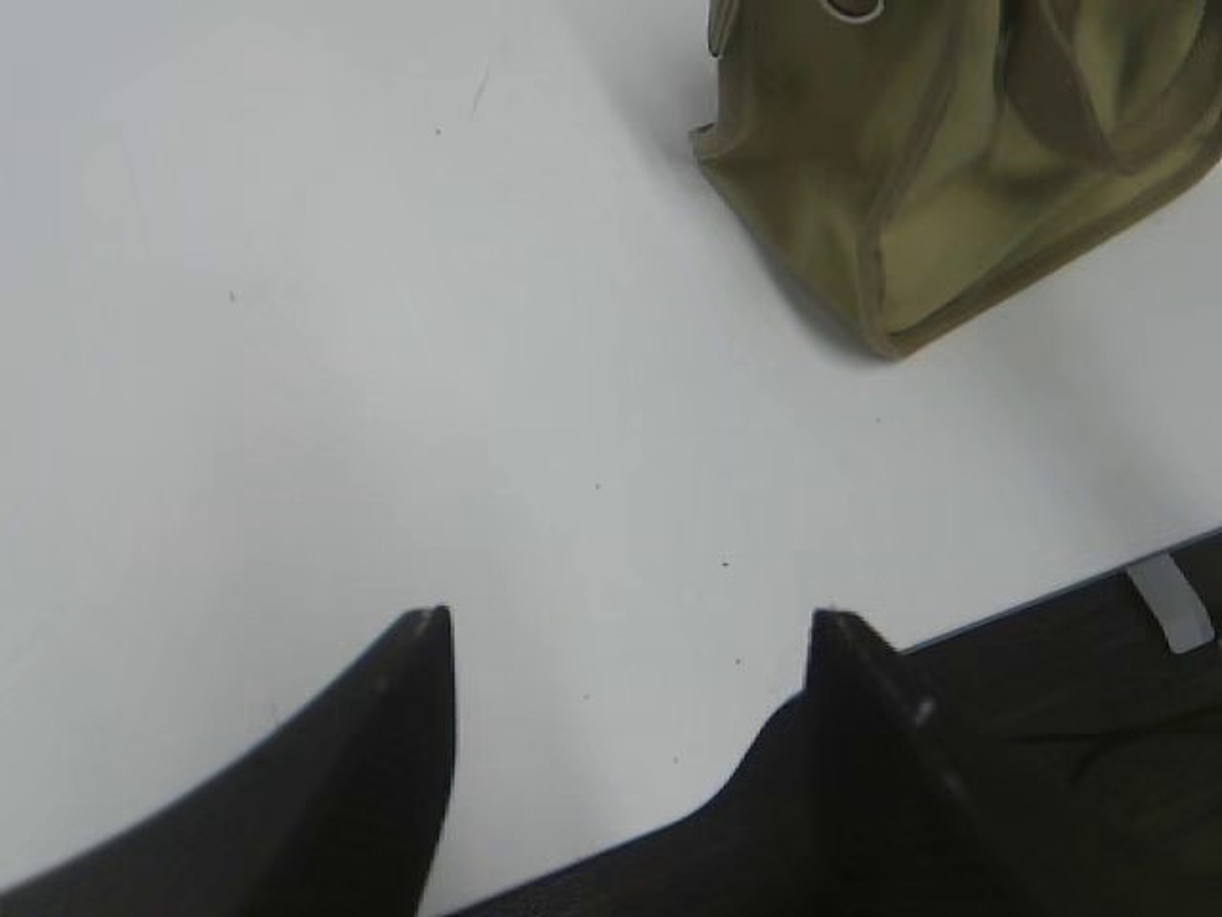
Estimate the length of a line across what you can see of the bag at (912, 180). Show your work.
True size: about 22.8 cm
Opposite edges: (709, 180), (1198, 180)
Size in the image = 1198 - 709 = 489 px
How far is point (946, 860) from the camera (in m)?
0.074
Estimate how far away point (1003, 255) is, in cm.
41.1
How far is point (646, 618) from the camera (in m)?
0.350
